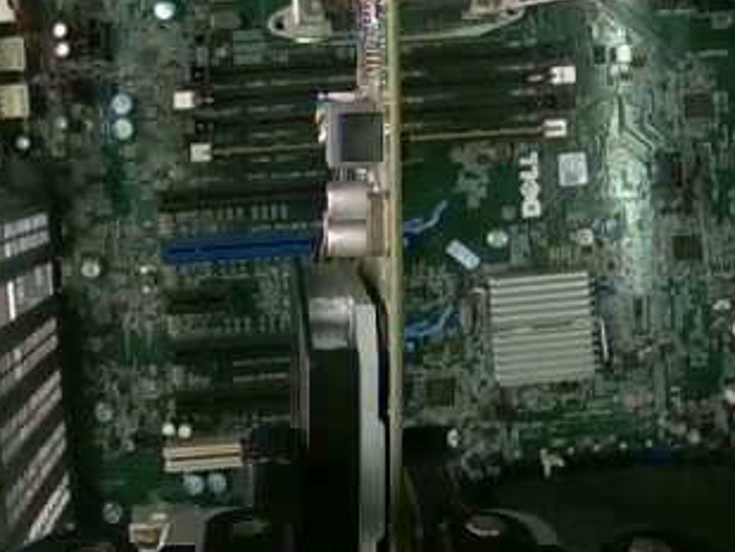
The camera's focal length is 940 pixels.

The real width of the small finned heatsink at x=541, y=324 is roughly 4.2cm.
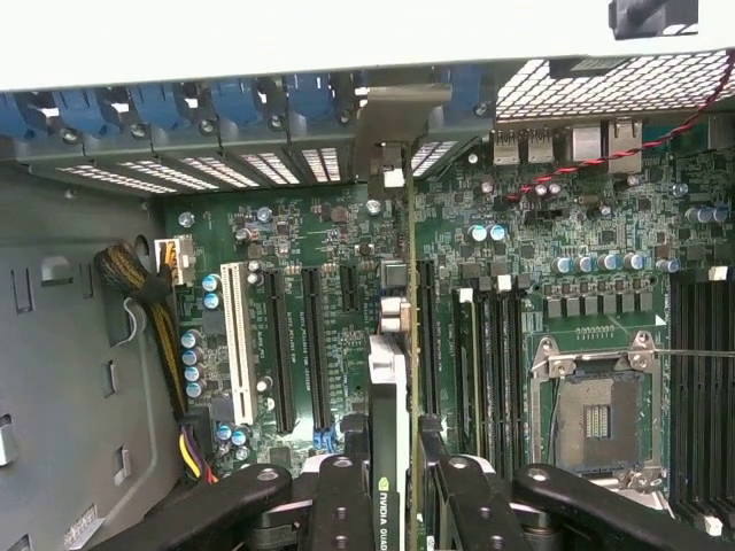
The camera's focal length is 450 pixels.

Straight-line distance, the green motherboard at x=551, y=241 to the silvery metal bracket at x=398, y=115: 15.7cm.
